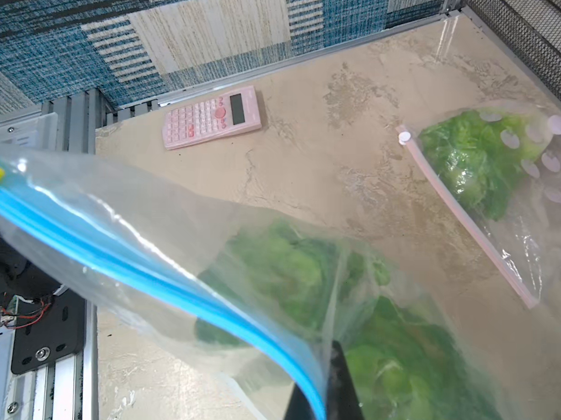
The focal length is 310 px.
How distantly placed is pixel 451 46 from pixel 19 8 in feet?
2.220

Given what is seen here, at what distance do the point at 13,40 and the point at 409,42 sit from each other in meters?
0.637

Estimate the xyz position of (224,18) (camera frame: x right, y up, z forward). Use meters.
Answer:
(-0.094, 0.313, 0.538)

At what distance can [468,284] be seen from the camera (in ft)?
1.133

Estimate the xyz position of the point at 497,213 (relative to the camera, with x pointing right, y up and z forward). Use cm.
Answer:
(23.3, -0.4, 30.2)

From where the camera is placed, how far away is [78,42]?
1.719 ft

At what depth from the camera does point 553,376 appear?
0.293 meters

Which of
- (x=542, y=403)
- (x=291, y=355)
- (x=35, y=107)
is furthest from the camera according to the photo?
(x=35, y=107)

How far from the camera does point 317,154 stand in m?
0.460

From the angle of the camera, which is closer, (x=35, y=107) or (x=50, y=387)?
(x=50, y=387)

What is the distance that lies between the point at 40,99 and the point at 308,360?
2.273 ft

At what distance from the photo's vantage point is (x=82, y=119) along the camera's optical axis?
0.563 m

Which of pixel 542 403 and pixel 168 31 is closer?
pixel 542 403

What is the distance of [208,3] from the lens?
51.4 cm

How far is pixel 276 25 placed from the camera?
56.8 cm

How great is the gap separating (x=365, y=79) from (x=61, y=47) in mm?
489

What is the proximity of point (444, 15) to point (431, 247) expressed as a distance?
0.492 metres

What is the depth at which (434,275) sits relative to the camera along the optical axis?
35.7 cm

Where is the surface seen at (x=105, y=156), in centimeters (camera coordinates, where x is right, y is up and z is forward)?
(-26.8, 8.0, 52.1)

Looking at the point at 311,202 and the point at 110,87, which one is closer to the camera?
the point at 311,202

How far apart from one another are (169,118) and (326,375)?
0.512m

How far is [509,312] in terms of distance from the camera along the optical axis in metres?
0.324

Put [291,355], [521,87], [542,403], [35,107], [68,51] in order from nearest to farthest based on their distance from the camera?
[291,355] → [542,403] → [521,87] → [68,51] → [35,107]
